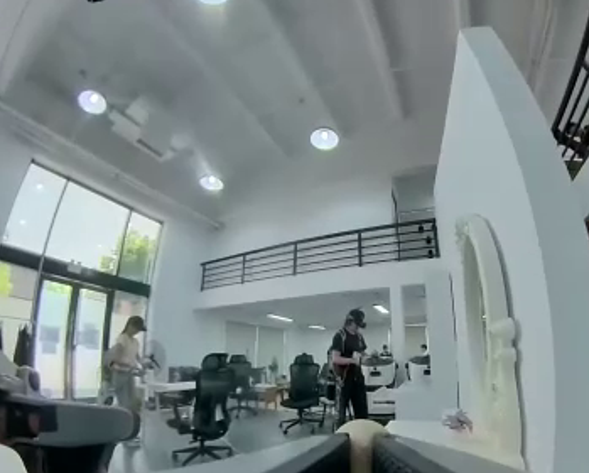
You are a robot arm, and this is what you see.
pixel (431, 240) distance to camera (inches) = 172.4
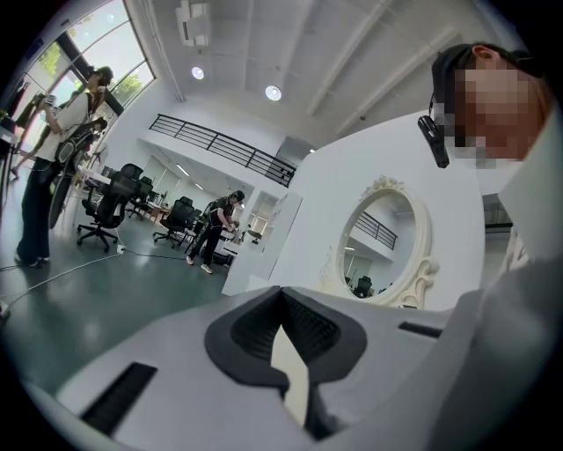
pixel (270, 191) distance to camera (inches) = 162.2
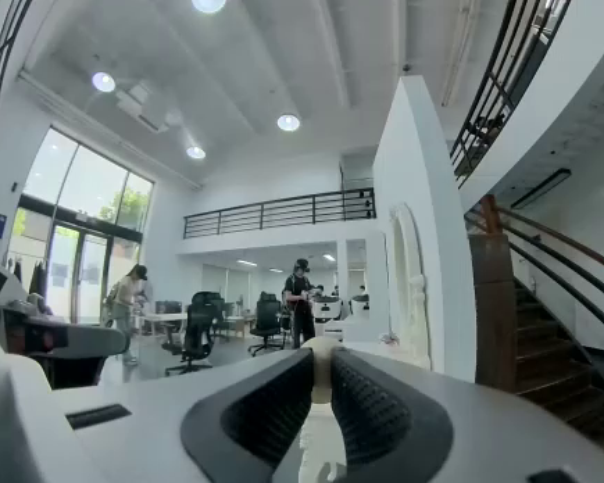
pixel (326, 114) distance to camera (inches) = 207.4
